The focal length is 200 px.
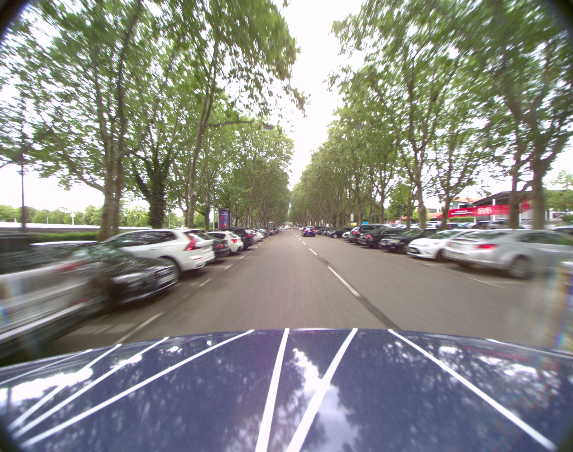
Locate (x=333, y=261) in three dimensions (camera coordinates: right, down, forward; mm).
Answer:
(2085, 1516, 9121)

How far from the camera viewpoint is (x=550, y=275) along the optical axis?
584 cm

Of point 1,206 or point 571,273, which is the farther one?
point 1,206

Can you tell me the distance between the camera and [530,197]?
28.1ft

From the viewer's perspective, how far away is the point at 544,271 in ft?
19.0

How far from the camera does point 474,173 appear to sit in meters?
25.7

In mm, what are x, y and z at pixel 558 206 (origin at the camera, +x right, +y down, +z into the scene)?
(37840, -3110, 28154)

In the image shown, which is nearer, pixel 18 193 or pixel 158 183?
pixel 18 193

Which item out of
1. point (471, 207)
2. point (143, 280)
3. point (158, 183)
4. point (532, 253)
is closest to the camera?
point (143, 280)

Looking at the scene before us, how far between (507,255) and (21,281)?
978 cm

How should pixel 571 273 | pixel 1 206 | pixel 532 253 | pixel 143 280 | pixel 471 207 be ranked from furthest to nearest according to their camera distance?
pixel 1 206
pixel 471 207
pixel 532 253
pixel 571 273
pixel 143 280

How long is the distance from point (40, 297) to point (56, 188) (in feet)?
89.9

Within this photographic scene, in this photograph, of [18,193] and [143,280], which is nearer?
[143,280]

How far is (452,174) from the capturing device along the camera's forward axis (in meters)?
26.6

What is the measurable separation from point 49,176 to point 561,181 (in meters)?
62.5

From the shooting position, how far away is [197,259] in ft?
20.7

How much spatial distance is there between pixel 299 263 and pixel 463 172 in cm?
2648

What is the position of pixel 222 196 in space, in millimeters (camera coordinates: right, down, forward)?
(-16453, -8074, 51104)

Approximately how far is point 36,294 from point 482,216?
6126 cm

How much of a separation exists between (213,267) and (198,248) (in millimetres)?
2792

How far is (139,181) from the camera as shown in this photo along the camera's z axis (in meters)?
22.7

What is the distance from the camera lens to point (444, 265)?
8.46 m

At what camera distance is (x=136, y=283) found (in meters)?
3.93
